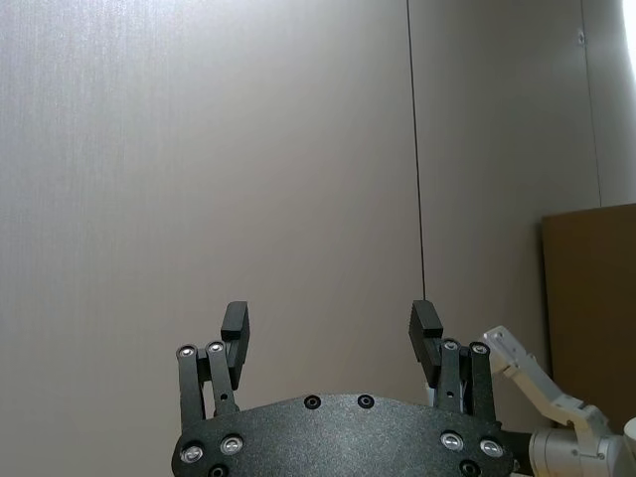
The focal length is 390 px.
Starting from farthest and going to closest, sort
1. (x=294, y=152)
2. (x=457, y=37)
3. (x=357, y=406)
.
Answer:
(x=457, y=37)
(x=294, y=152)
(x=357, y=406)

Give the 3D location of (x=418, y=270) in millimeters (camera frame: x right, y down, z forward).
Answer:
(165, 49, 634)

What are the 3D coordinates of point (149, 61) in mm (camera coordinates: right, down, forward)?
(-168, -180, 390)

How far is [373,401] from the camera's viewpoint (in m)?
0.13

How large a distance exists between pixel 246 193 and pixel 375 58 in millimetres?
334

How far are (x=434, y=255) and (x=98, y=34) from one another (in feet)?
1.81

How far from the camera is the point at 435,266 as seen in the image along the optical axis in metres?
0.66

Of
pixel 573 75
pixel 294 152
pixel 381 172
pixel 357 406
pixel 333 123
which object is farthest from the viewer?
pixel 573 75

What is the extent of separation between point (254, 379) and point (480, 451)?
35.0 centimetres

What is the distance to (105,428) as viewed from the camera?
1.100ft

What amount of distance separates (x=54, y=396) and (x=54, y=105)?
243 millimetres

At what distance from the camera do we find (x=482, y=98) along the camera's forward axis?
815mm

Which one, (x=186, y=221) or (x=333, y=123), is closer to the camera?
(x=186, y=221)

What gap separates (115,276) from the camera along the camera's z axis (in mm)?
352

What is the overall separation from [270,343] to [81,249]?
0.715 feet

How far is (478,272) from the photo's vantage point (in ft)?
2.45

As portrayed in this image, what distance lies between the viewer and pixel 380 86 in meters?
0.61

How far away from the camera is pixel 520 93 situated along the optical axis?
3.075 feet

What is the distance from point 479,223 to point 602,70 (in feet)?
3.67

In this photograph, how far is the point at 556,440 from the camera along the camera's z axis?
38.6 centimetres

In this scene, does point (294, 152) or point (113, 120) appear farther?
point (294, 152)

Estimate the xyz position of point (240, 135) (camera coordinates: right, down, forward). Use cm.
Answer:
(-8.7, -12.0, 44.9)

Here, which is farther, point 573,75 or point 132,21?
point 573,75
